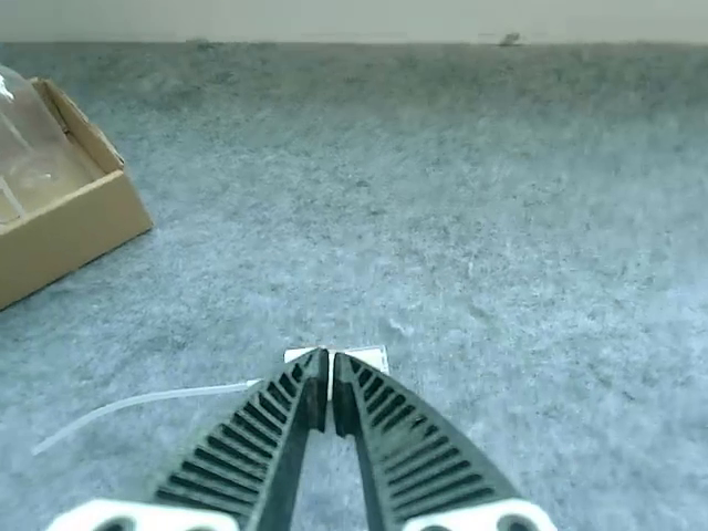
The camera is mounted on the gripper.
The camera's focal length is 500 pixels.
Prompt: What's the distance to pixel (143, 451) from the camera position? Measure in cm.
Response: 19.7 centimeters, roughly.

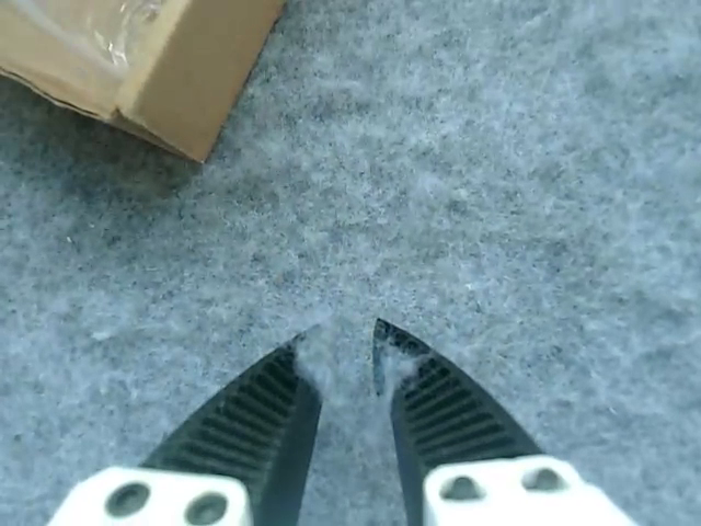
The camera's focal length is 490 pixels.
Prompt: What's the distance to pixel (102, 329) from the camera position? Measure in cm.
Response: 14.6 centimeters, roughly.

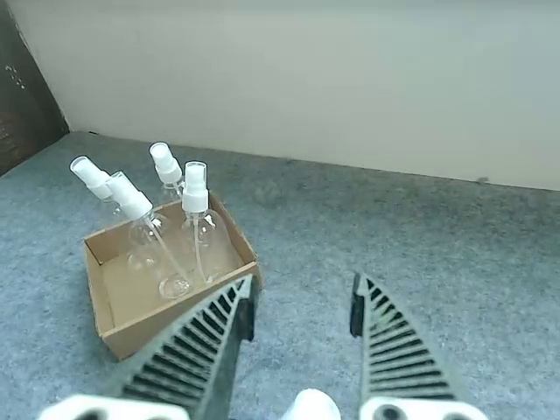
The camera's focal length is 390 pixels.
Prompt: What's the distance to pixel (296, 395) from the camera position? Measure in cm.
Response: 32.0 centimeters, roughly.

